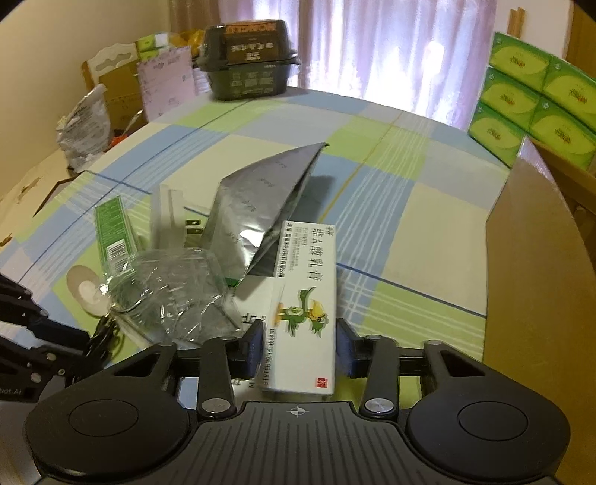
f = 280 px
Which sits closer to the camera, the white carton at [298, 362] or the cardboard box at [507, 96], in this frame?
The white carton.
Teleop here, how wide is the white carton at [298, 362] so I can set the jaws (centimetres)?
Around 3.3 centimetres.
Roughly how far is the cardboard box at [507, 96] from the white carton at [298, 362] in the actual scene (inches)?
Around 21.8 inches.
